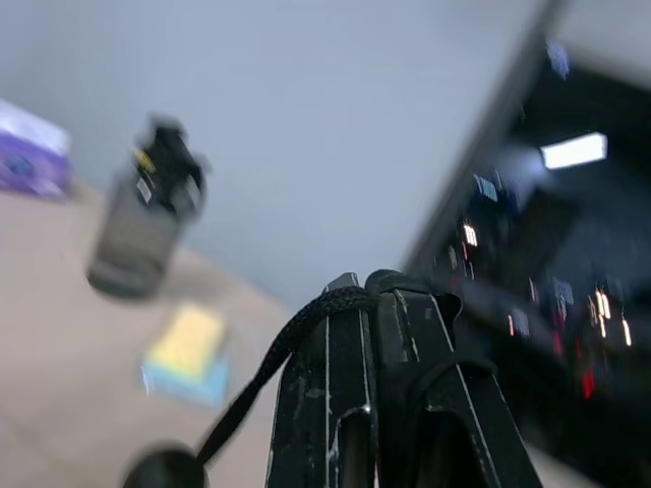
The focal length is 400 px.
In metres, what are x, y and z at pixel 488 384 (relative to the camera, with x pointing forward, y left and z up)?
(0.062, -0.026, -0.022)

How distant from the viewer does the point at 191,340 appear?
16.29 inches

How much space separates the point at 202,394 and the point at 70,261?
25.1 centimetres

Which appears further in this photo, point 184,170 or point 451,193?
point 451,193

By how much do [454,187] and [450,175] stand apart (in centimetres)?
4.0

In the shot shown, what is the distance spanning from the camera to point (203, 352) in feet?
1.309

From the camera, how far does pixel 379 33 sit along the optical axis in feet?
2.631

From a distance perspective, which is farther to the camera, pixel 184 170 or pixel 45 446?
pixel 184 170

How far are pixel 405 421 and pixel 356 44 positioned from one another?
0.861 meters

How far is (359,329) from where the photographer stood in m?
0.071

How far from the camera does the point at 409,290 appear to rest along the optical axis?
80 millimetres

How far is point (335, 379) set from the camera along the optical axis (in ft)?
0.204

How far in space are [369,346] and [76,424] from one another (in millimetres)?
283

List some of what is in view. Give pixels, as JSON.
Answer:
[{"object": "thin black cord", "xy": [276, 355]}]

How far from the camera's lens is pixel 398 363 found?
0.211ft

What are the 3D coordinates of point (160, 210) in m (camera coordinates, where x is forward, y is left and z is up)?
(0.411, 0.163, 0.032)

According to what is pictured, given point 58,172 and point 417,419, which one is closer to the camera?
point 417,419

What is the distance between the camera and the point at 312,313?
0.246 ft
